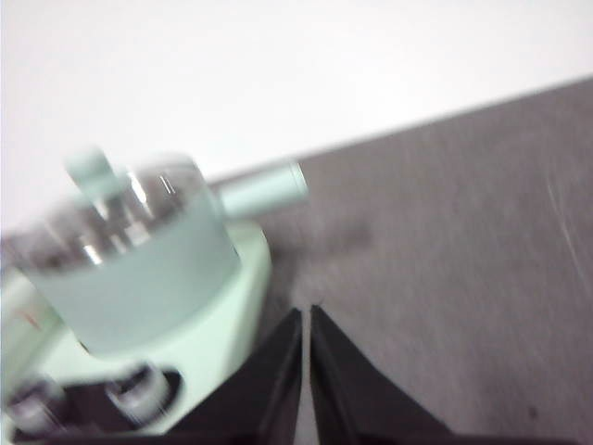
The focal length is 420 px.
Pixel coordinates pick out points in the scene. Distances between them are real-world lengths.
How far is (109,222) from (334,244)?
0.231m

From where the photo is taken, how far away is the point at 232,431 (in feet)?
0.219

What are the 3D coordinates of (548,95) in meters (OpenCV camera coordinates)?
(0.371, -0.190, 0.636)

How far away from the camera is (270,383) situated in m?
0.081

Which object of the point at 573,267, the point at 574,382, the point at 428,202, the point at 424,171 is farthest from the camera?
the point at 424,171

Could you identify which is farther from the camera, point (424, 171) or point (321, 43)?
point (321, 43)

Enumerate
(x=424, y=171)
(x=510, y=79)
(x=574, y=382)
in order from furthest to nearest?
(x=510, y=79)
(x=424, y=171)
(x=574, y=382)

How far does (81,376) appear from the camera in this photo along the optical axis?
1.051 ft

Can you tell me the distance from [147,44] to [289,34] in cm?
23.3

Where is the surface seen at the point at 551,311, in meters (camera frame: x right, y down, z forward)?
(0.179, 0.065, 0.303)

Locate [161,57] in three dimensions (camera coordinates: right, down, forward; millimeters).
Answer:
(-234, -271, 692)

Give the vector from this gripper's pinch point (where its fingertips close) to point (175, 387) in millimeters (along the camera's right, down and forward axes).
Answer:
(-85, 80, 152)

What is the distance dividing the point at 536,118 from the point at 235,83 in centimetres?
46.0

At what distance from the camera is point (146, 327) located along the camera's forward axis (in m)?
0.318

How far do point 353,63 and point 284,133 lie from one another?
163mm

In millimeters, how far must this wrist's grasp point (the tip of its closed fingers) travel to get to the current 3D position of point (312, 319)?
11

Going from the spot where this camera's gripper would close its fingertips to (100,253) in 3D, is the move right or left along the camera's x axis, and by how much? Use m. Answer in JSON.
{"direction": "left", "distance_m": 0.142}

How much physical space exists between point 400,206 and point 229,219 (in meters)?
0.222

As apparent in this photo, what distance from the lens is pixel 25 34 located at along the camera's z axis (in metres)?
0.690

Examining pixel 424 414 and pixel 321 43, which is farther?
pixel 321 43

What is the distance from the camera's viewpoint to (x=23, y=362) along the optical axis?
1.128ft

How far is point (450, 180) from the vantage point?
1.670 ft

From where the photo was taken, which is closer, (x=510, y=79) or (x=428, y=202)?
(x=428, y=202)

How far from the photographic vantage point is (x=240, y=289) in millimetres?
350

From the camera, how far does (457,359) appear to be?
29.3 centimetres

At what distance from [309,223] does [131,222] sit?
0.238 m

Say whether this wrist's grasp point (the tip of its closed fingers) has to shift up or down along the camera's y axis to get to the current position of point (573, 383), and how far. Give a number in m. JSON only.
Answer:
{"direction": "down", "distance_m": 0.069}
